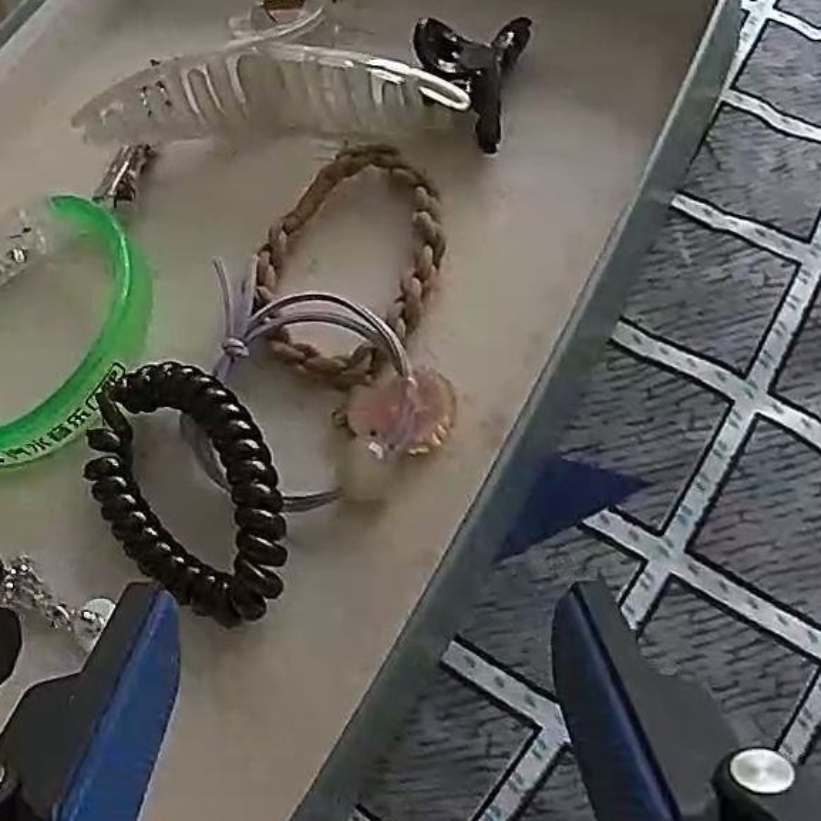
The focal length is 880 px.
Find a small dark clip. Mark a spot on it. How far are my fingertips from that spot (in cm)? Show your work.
Where the fingertips would meet: pixel (368, 628), depth ≈ 12.9 cm
Small dark clip: pixel (475, 66), depth ≈ 20.4 cm
Ahead = object depth - fingertip depth = 20.4 - 12.9 = 7.5 cm
Right of the fingertips ≈ 2.7 cm
Down from the fingertips ≈ -11.5 cm
Straight-line distance = √(ahead² + right² + down²) = √(7.5² + 2.7² + (-11.5)²) = 14.0 cm
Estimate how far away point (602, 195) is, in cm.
19.9
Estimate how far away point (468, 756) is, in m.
0.158
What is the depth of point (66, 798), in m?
0.073
